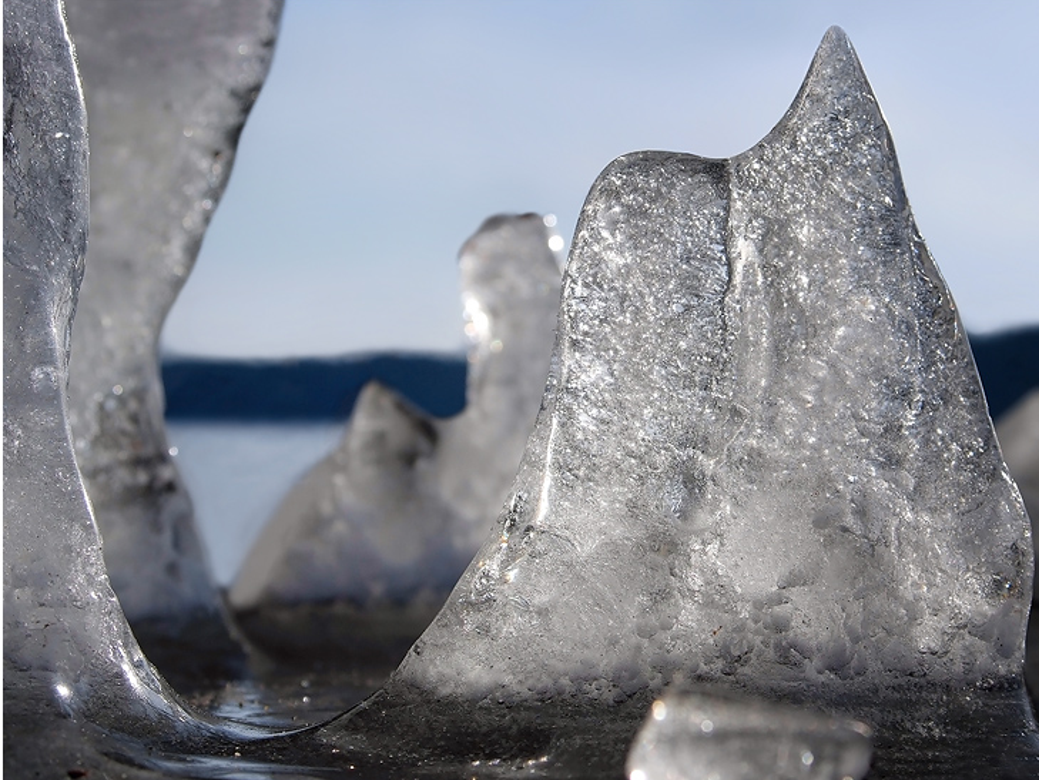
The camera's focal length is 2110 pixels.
In real life, the large jagged ice shard at x=753, y=479 is about 18.0 cm long.
